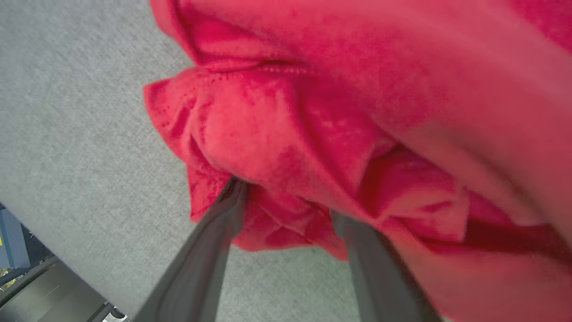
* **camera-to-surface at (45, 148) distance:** 0.103 metres.
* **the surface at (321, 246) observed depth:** 0.104 metres.
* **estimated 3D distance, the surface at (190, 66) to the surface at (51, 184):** 0.102 metres.
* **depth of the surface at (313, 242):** 0.105 metres.
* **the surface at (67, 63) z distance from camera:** 0.089 metres.
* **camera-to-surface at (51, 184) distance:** 0.110 metres.
